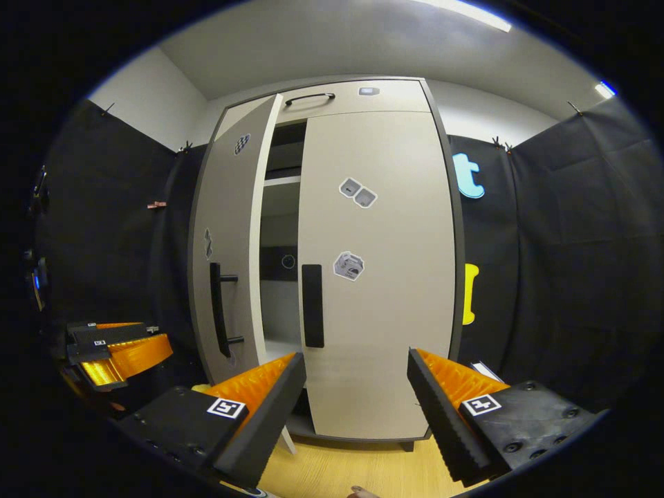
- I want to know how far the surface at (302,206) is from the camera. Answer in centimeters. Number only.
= 33.3
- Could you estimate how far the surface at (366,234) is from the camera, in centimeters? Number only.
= 31.5
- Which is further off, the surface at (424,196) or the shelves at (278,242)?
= shelves at (278,242)
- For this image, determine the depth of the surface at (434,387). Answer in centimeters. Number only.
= 8.1
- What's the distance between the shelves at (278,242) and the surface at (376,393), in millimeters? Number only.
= 528
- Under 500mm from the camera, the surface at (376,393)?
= yes
